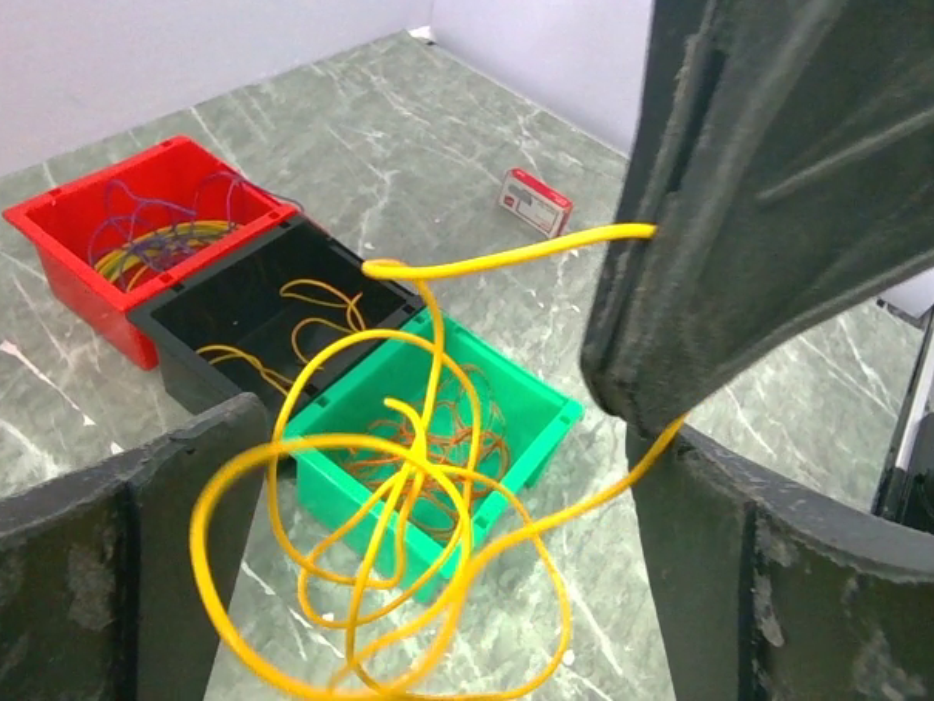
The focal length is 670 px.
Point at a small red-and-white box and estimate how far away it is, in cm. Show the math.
Pixel: (530, 198)
Edge pixels: (503, 182), (565, 222)
Apparent size = sqrt((565 - 503)^2 + (222 - 182)^2) = 74 px
True size: about 7.3 cm
Depth = focal length * true size / apparent size = 670 * 7.3 / 74 = 66.1 cm
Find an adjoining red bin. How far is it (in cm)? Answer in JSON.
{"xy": [176, 175], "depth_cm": 51.1}
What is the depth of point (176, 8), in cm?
59.5
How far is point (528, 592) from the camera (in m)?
0.410
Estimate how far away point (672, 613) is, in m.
0.117
